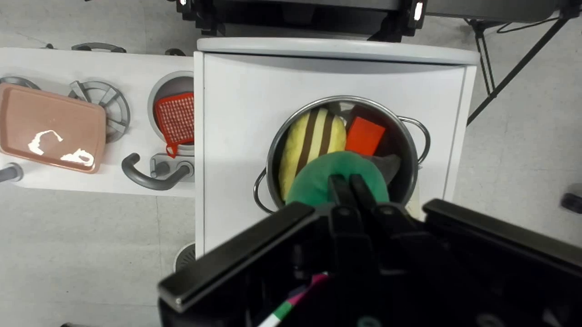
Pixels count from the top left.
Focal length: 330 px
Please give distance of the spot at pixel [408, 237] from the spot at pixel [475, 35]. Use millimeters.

roughly 1106mm

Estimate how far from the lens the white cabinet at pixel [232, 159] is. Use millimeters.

roughly 328mm

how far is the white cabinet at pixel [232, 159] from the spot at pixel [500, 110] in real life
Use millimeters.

roughly 1090mm

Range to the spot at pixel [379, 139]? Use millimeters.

roughly 297mm

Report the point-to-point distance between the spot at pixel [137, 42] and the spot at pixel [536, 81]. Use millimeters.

roughly 1294mm

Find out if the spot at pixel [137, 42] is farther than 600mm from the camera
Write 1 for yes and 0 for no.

1

